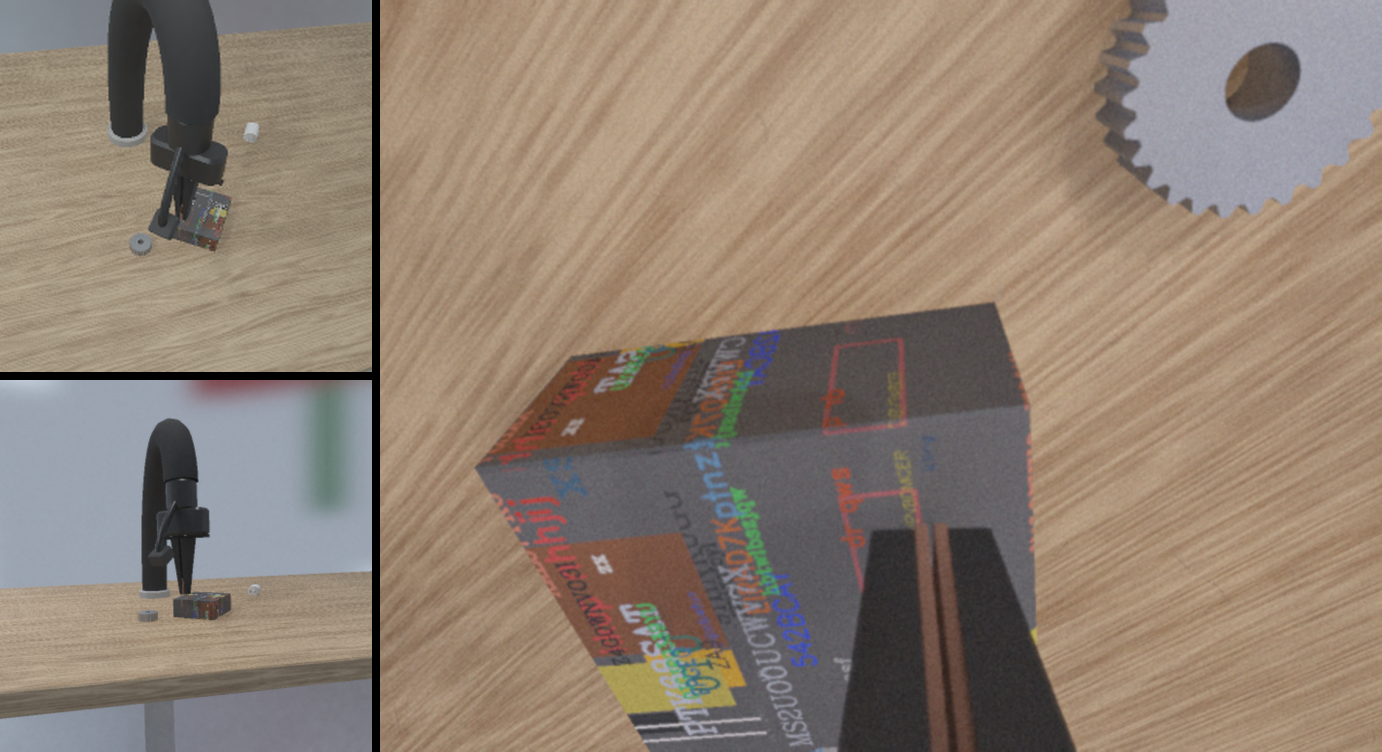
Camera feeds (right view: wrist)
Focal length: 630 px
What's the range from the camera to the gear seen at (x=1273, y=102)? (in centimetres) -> 9.7 centimetres
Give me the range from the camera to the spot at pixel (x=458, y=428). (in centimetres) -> 14.6 centimetres
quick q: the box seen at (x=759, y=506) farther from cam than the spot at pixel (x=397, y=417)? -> Nope
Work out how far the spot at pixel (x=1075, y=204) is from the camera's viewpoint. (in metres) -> 0.117 metres
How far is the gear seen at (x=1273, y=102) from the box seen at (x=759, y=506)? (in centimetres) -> 10.3 centimetres
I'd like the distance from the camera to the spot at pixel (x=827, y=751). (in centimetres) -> 14.5 centimetres
